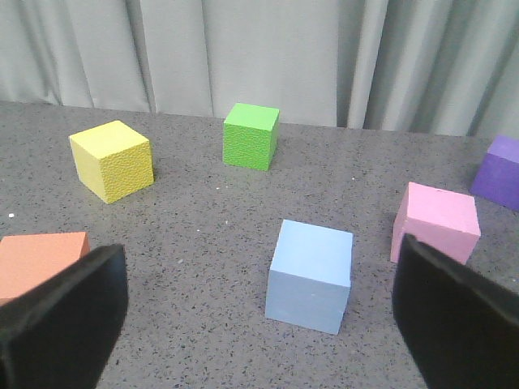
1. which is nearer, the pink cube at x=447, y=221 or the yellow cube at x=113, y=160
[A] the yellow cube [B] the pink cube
B
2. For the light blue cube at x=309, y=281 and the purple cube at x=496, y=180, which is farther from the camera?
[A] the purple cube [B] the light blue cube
A
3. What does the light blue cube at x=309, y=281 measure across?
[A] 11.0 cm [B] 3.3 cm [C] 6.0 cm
C
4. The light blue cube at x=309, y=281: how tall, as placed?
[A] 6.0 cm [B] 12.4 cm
A
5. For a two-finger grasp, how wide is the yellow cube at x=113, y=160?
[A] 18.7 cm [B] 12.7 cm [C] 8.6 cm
C
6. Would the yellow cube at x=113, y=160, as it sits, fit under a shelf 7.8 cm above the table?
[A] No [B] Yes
B
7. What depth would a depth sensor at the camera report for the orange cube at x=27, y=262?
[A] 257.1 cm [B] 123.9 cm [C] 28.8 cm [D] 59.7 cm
C
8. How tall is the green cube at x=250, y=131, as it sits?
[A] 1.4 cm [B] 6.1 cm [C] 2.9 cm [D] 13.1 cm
B
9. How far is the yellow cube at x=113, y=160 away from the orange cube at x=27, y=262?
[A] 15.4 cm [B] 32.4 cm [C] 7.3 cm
A
